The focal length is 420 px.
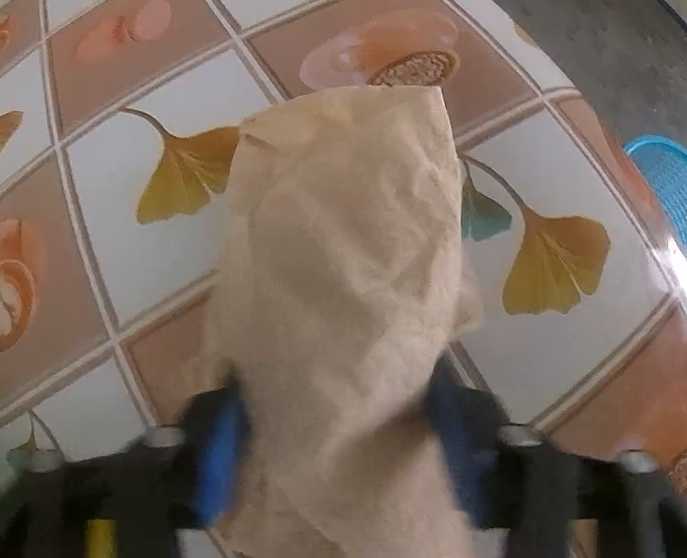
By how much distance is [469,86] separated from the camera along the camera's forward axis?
155 millimetres

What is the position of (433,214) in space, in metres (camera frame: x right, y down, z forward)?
(0.021, -0.015, 0.096)

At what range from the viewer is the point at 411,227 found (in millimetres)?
95

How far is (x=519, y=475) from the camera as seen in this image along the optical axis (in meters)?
0.062

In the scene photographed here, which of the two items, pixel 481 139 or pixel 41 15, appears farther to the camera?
pixel 41 15

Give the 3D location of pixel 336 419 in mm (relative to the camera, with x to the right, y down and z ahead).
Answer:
(-1, 31, 88)

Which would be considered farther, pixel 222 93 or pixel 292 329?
pixel 222 93

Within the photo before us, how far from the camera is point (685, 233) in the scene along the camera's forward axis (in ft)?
1.559

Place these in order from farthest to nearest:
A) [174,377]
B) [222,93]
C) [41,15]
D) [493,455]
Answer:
1. [41,15]
2. [222,93]
3. [174,377]
4. [493,455]

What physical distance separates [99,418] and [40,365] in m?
0.038

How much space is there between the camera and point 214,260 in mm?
141

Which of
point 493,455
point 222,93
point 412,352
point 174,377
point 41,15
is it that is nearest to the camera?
point 493,455

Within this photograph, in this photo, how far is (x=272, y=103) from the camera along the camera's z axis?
0.515 feet

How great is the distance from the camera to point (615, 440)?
4.52 inches

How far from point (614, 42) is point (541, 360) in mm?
1105

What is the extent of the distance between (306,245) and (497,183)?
3.31 inches

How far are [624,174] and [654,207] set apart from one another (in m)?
0.020

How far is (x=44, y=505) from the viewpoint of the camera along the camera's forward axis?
50 mm

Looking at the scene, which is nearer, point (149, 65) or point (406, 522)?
point (406, 522)

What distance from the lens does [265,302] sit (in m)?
0.099

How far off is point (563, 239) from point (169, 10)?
225mm

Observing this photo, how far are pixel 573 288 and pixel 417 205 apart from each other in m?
0.075

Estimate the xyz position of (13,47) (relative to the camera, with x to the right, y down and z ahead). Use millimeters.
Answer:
(-237, -161, 193)
